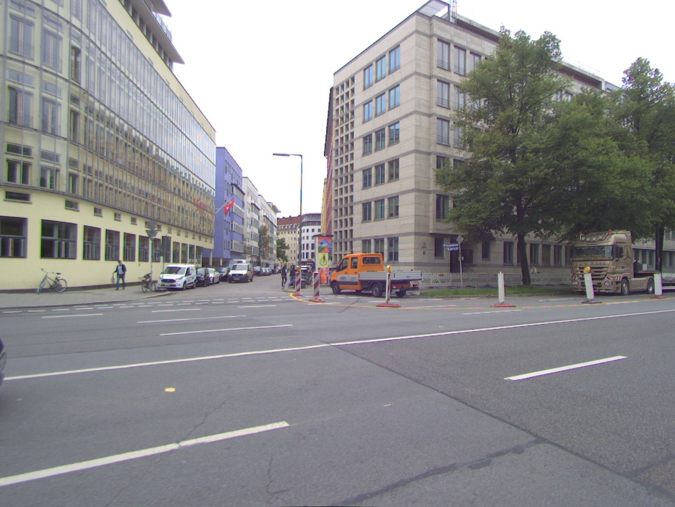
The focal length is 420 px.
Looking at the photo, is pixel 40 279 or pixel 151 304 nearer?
pixel 151 304

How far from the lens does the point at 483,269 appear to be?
34536 mm

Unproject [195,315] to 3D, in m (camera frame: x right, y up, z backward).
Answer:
(-3.91, -1.63, -11.33)

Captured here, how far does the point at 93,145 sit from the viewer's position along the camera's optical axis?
2479cm

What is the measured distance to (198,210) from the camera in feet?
157

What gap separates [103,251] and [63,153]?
6.94 meters

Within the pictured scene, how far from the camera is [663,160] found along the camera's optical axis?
1332 inches

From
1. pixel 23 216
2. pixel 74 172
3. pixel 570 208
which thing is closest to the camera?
pixel 23 216

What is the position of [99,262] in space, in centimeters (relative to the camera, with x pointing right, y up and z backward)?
(-1493, -52, -2581)

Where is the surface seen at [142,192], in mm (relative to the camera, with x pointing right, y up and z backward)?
(-14919, 4496, -31520)

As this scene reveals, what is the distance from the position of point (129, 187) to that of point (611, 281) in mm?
32033

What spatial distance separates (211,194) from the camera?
5268 centimetres

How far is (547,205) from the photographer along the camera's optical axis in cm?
2746

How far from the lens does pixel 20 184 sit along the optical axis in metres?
20.2

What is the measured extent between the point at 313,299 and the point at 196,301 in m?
4.68

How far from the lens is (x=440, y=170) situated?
28782 millimetres

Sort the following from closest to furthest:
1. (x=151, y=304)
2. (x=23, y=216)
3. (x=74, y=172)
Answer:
(x=151, y=304), (x=23, y=216), (x=74, y=172)

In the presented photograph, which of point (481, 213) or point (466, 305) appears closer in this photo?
point (466, 305)

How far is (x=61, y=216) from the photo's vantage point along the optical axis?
870 inches

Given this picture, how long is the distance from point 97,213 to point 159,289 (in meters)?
6.13

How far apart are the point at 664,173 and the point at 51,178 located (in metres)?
40.8

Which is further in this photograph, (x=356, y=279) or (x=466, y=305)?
(x=356, y=279)

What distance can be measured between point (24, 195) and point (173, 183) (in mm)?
17697
